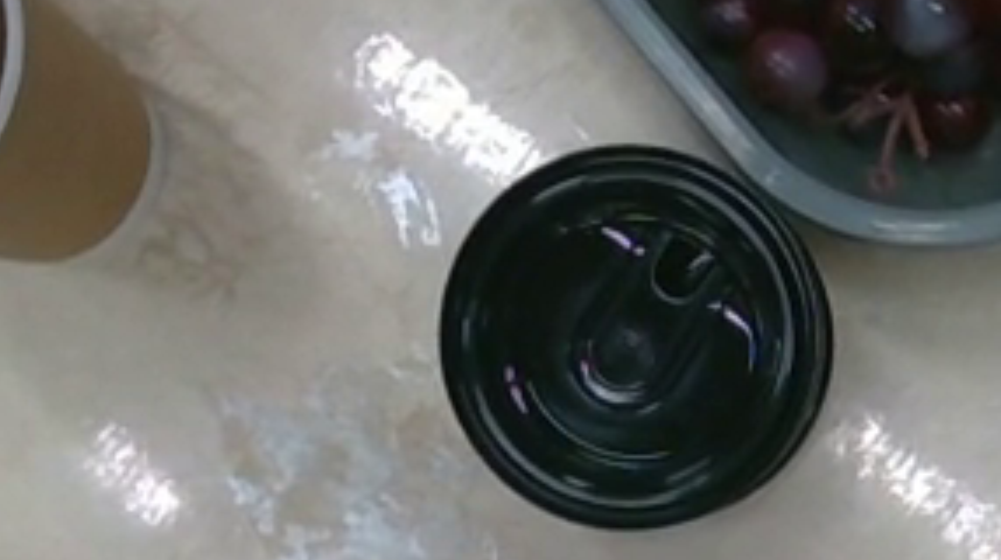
Q1. Tell me if the black lid near (x=638, y=306) is wider than 4.3 cm.
A1. yep

Q2. Quick one: depth of the black lid near (x=638, y=306), in cm?
A2. 34 cm

